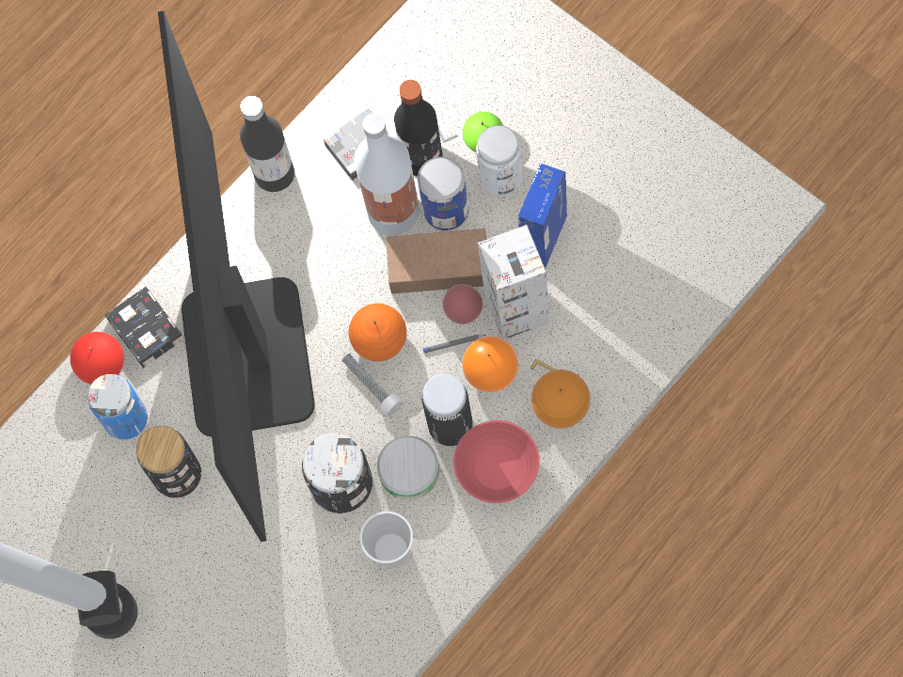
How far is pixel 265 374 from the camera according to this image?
10.157 ft

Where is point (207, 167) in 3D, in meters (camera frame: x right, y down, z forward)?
(-0.331, -0.231, 2.963)

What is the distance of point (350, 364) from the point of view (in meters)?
3.082

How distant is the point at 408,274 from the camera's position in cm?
309.5

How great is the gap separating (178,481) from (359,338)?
31.9 centimetres

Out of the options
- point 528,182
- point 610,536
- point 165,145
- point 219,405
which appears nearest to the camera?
point 219,405

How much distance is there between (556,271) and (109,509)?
0.715 meters

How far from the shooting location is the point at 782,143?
3.956 meters

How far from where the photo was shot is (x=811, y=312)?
12.622ft

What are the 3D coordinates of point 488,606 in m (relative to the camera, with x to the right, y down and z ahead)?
(0.063, 0.454, 3.710)

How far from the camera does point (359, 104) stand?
3236 mm

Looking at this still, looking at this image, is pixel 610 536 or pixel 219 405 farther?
pixel 610 536

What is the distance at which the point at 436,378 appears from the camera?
2934 millimetres

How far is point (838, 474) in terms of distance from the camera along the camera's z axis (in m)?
3.749

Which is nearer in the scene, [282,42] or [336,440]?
[336,440]

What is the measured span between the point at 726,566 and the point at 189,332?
1097mm

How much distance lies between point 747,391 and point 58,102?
4.531ft

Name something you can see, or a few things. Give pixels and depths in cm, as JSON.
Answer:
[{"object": "jar", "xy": [499, 160], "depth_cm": 306.1}, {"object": "can", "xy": [443, 193], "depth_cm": 304.9}]
